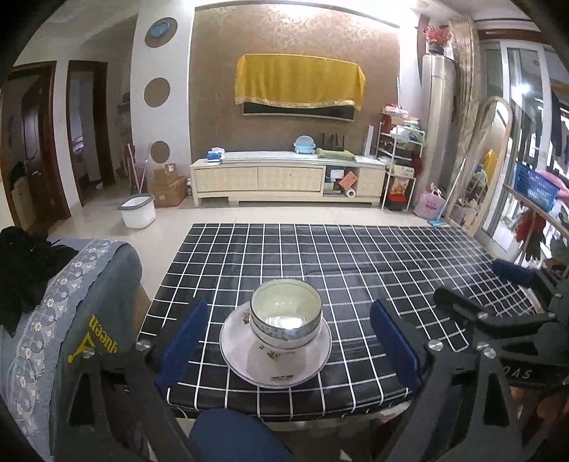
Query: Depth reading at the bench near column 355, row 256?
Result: 58 centimeters
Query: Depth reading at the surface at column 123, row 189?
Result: 230 centimeters
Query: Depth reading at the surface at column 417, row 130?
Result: 153 centimeters
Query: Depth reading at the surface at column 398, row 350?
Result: 8 centimeters
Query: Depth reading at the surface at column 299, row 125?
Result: 184 centimeters
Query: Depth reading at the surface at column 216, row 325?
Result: 37 centimeters
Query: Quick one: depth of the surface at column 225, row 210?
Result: 176 centimeters
